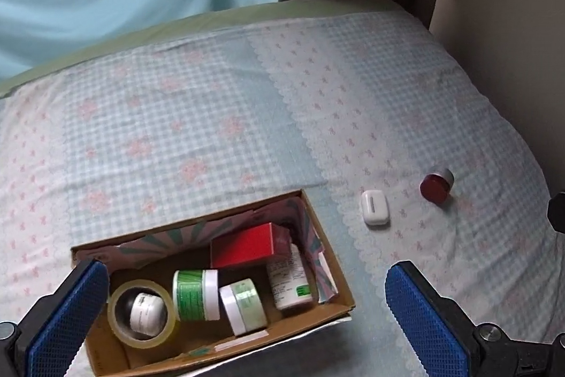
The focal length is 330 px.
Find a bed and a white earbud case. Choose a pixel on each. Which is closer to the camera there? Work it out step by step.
Bed: pixel (195, 140), depth ≈ 55.9 cm
White earbud case: pixel (374, 208), depth ≈ 48.4 cm
Comparison: 48.4 < 55.9
Closer: white earbud case
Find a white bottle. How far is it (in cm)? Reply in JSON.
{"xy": [288, 285], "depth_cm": 39.8}
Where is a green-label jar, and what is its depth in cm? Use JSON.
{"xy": [195, 295], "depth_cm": 37.4}
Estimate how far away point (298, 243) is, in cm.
47.1
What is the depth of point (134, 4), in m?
0.847
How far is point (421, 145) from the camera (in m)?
0.559
